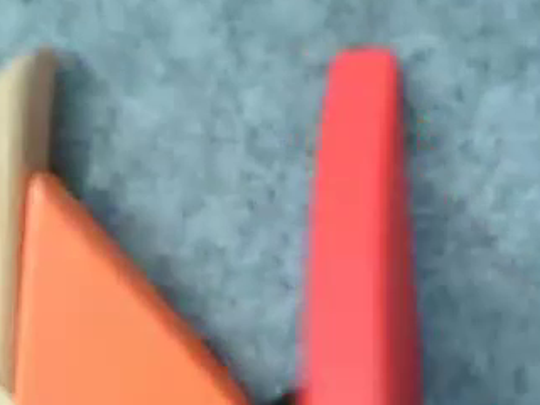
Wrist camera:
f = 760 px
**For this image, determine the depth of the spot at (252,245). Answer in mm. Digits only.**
104

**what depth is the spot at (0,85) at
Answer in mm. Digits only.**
97

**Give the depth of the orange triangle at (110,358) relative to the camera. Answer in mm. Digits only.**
104

